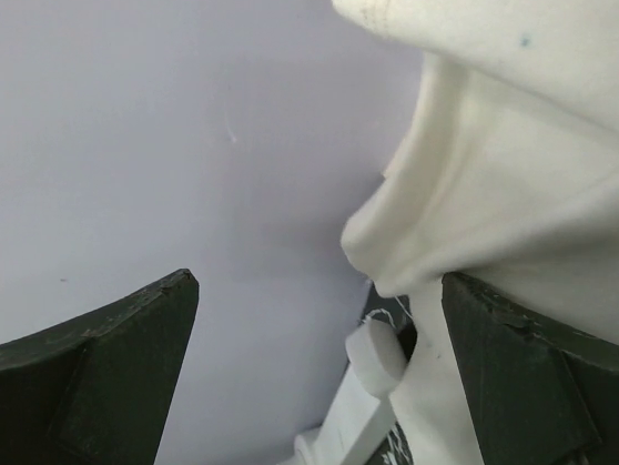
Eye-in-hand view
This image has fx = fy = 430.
Question: What's the depth of pixel 520,235 in this frame? A rough figure will do.
Answer: 4 in

Question: Camera distance of pixel 596,97? A rough figure will do.
Answer: 3 in

Question: How far does pixel 95,354 lie from the point of view of this shot? A rough figure will do.
Answer: 3 in

